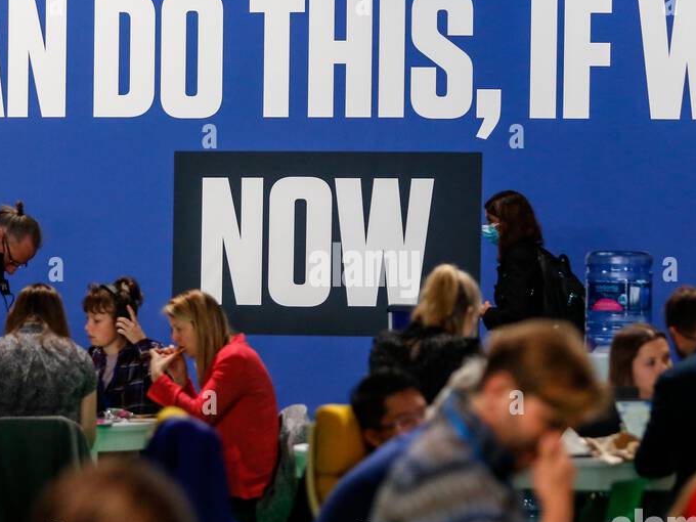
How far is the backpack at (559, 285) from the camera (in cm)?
643.8
